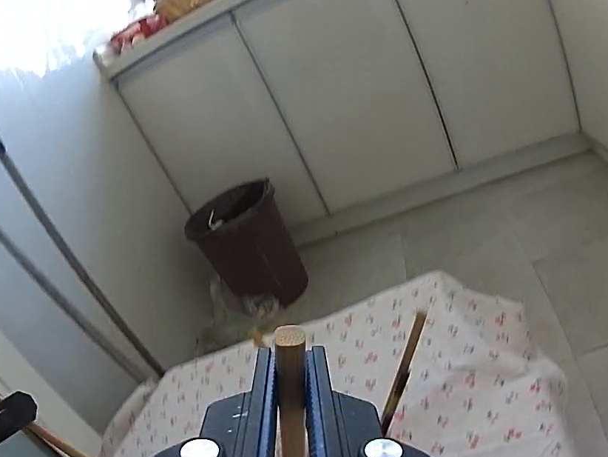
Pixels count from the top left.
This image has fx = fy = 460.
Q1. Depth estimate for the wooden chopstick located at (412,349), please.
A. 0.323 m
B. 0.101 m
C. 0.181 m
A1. A. 0.323 m

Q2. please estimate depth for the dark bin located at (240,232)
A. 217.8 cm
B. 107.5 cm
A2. B. 107.5 cm

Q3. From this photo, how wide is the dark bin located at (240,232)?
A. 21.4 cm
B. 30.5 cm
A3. A. 21.4 cm

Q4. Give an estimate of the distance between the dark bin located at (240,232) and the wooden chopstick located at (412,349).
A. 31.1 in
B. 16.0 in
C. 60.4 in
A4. A. 31.1 in

